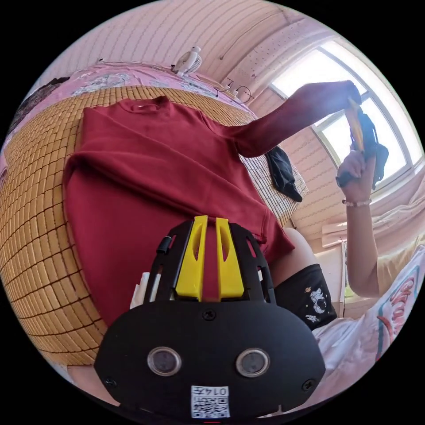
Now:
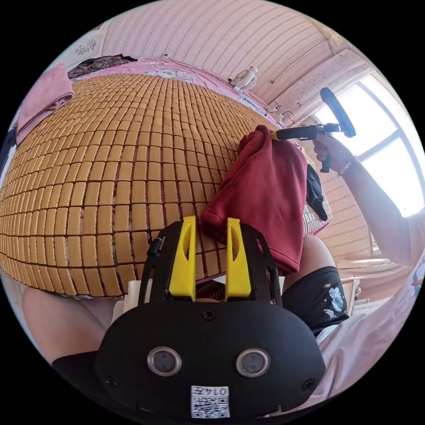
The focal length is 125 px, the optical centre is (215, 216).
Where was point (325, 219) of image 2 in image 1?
[300, 200]
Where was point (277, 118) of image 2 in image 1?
[231, 96]
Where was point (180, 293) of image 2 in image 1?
on the gripper
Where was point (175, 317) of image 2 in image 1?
on the gripper
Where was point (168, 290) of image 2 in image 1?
on the gripper
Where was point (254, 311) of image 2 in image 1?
on the gripper
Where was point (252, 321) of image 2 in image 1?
on the gripper
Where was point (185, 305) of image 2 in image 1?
on the gripper
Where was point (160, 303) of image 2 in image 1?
on the gripper
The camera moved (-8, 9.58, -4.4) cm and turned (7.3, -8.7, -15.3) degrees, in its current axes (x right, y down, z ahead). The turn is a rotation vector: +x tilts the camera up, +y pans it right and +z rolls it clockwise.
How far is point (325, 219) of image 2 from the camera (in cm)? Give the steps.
Same point in image 1: (300, 200)
Lens distortion: too large to triangulate
Estimated depth ≈ 51.6 cm
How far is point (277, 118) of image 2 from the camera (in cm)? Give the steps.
Same point in image 1: (231, 96)
Lens distortion: too large to triangulate
Estimated depth ≈ 94.8 cm
